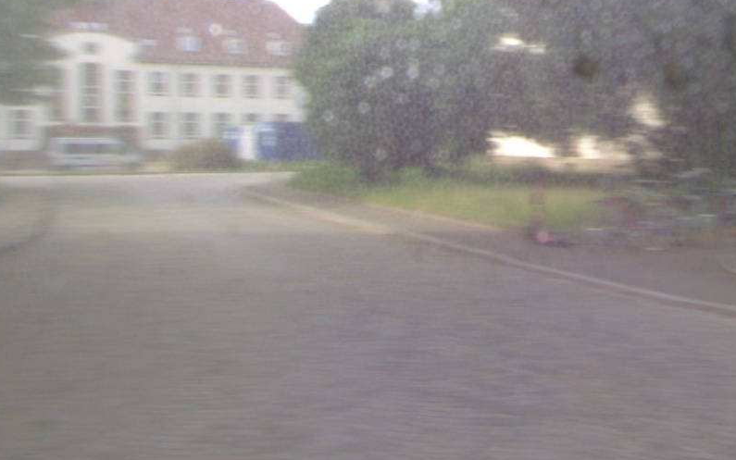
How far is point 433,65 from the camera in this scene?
27343 millimetres

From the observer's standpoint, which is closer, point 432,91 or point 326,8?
point 432,91

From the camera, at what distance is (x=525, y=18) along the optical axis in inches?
849

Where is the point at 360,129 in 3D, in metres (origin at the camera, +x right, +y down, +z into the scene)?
(-0.16, -2.91, 27.33)

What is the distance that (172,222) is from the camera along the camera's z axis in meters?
19.4

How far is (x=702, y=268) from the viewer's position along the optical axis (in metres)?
11.3

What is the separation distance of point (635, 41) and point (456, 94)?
38.0ft

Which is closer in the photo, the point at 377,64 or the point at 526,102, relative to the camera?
the point at 526,102

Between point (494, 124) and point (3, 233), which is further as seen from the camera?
point (494, 124)

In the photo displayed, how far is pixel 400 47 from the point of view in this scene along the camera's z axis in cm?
2739

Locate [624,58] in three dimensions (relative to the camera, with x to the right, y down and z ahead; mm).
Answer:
(5539, -3546, 18889)

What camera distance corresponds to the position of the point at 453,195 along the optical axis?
21.5 m

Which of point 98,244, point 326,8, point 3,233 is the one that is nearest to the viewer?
point 98,244

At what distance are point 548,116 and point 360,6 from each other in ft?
29.0

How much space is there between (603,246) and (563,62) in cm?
682

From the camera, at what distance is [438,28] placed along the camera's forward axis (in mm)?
27575

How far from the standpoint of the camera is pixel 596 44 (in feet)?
62.1

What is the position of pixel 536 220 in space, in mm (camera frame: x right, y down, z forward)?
(2809, -135, 14875)

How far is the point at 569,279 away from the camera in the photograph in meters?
11.2

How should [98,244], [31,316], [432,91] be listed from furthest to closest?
[432,91] > [98,244] > [31,316]

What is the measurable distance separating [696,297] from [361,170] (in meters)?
21.9

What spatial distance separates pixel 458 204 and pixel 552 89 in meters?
3.41

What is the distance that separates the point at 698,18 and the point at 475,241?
23.7ft
